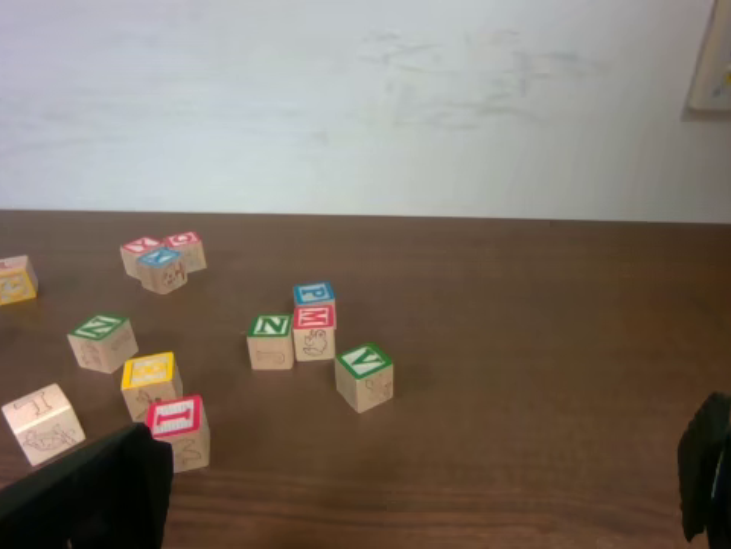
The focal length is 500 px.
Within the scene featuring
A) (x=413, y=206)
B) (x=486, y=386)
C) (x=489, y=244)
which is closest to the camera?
(x=486, y=386)

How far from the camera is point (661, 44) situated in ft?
1.69

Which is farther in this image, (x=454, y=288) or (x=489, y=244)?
(x=489, y=244)

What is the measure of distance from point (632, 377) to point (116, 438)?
0.37 metres

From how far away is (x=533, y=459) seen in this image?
0.30m

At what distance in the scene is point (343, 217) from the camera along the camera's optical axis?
0.63 metres

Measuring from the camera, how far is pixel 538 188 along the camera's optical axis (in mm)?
606

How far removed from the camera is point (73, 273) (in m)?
0.51

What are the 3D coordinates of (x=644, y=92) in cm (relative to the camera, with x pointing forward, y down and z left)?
(54.2, -20.9, -32.1)

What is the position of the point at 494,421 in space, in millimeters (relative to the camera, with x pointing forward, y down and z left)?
(325, 98, -86)

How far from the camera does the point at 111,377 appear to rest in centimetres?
37.4

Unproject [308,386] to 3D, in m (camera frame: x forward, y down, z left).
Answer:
(0.360, 0.081, 0.040)

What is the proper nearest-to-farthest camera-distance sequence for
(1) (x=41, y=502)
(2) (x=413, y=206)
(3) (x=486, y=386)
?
(1) (x=41, y=502), (3) (x=486, y=386), (2) (x=413, y=206)

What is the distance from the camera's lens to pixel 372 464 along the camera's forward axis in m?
0.30

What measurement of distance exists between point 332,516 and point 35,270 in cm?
42.5

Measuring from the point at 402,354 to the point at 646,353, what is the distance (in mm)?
198

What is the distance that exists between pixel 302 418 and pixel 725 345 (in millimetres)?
350

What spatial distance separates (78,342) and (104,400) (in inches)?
1.93

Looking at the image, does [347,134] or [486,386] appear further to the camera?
[347,134]

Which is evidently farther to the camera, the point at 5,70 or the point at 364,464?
the point at 5,70

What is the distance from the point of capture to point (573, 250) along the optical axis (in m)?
0.55

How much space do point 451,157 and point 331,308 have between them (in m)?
0.29

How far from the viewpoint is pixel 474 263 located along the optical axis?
0.52 m
